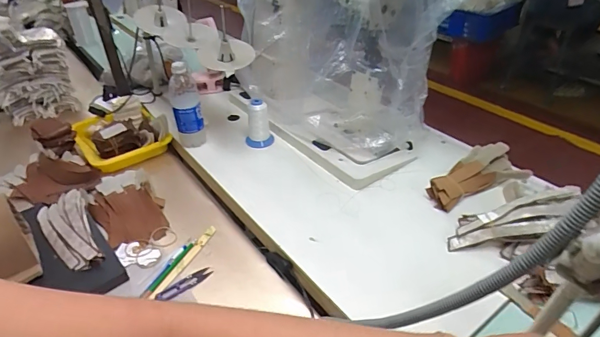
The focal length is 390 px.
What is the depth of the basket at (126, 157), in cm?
101.3
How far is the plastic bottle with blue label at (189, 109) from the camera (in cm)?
93.5
